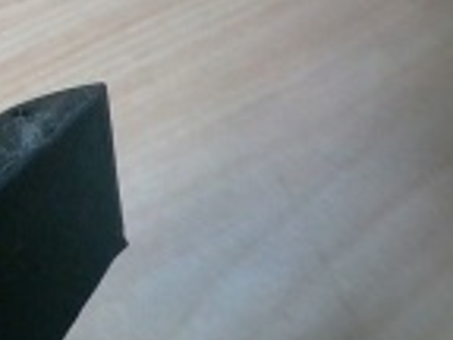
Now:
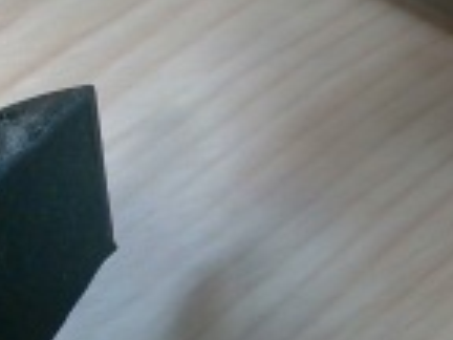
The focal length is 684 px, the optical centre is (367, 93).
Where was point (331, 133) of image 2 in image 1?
out of view
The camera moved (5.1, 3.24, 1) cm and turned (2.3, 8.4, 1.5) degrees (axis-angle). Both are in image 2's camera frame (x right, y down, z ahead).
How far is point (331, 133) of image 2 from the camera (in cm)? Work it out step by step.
Same point in image 1: out of view, so can't triangulate
Depth by eye ≈ 12.4 cm
